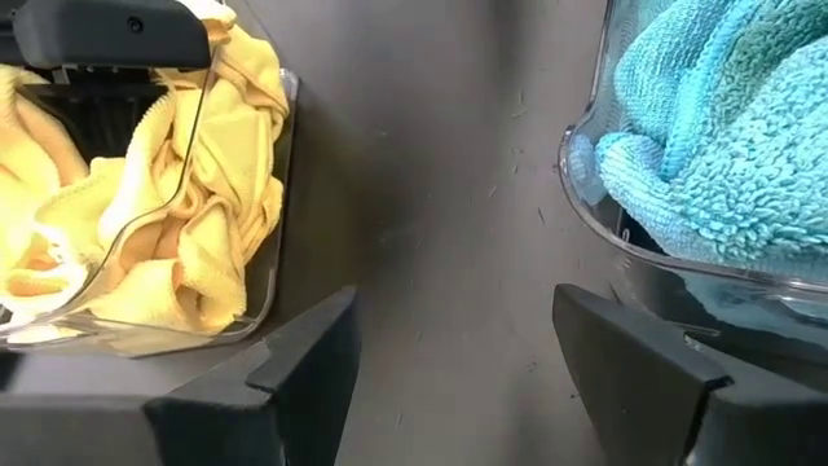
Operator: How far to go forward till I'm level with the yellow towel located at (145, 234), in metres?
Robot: 0.079 metres.
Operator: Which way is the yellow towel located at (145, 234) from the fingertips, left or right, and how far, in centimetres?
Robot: 13.2 centimetres left.
